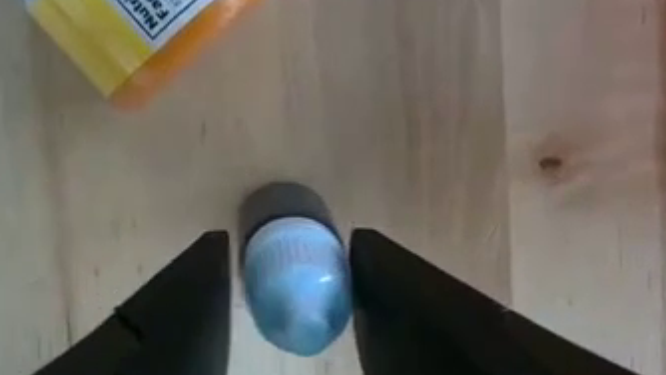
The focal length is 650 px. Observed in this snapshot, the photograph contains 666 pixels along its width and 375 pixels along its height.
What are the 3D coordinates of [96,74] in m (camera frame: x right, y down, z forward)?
(-0.036, -0.017, 0.094)

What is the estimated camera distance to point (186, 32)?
0.291 ft

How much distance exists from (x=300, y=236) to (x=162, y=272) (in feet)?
0.085

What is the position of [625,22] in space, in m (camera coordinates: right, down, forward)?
(0.057, -0.033, 0.135)

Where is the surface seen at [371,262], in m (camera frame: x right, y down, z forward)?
(0.005, 0.011, 0.096)

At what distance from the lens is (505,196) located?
0.140 meters

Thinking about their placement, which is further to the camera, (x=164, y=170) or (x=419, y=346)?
(x=164, y=170)

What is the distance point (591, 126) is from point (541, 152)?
11 mm

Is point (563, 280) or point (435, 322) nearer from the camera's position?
point (435, 322)

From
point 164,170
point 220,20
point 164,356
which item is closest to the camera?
point 164,356

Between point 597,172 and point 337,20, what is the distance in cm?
6.3

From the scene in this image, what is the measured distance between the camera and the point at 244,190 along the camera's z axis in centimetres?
13.0

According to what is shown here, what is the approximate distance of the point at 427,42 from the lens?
0.424 feet

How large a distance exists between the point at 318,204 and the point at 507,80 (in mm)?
45

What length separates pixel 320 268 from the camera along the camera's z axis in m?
0.100

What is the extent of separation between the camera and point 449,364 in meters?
0.072

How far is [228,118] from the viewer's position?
126 millimetres

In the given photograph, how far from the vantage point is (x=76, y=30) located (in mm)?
89

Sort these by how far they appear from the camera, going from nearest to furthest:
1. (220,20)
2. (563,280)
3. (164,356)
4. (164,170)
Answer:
(164,356), (220,20), (164,170), (563,280)

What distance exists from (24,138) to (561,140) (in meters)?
0.108

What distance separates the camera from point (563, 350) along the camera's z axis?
71mm

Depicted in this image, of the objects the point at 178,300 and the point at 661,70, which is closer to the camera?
the point at 178,300

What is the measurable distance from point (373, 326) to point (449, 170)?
51 millimetres
